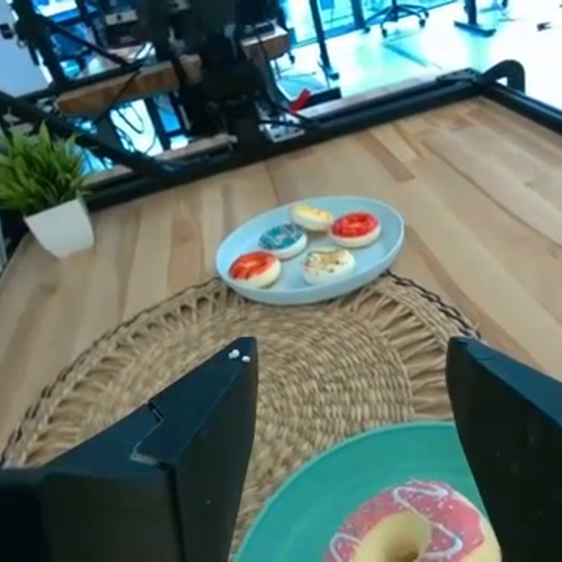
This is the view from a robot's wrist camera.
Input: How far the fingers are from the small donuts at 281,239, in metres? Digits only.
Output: 0.412
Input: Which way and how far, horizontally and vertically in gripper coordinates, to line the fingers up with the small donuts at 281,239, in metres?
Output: left 0.042, down 0.090
